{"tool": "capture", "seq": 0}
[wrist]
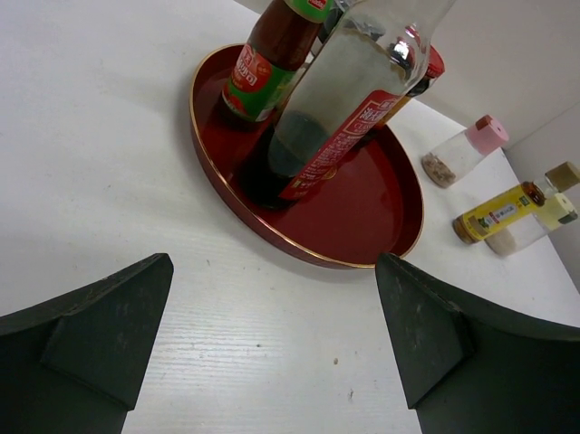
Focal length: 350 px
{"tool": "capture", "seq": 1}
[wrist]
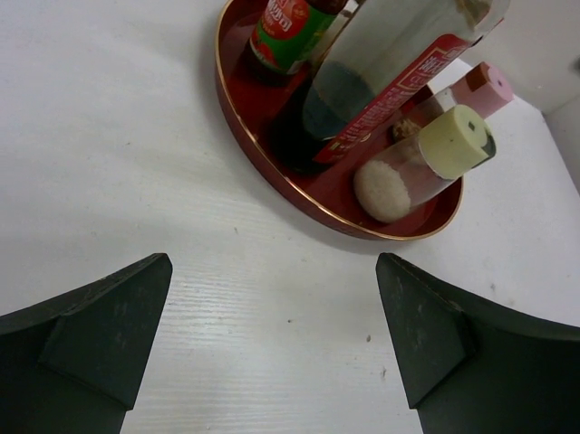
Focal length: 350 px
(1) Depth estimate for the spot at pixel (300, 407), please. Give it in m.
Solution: 0.224 m
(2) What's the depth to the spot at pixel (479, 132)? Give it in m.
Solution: 0.258 m
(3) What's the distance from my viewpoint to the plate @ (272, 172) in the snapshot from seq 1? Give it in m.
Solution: 0.269 m
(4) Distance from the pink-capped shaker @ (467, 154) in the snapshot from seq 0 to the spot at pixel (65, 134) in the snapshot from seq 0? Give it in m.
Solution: 0.488 m
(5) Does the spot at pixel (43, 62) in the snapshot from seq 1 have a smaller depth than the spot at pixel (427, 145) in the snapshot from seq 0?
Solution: Yes
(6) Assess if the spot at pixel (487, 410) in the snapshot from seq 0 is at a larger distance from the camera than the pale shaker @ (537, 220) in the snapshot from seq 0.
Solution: No
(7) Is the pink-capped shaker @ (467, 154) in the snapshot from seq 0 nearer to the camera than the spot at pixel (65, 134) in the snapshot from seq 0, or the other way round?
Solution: The spot at pixel (65, 134) in the snapshot from seq 0
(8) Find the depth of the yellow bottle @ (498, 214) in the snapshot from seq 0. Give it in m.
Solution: 0.452 m
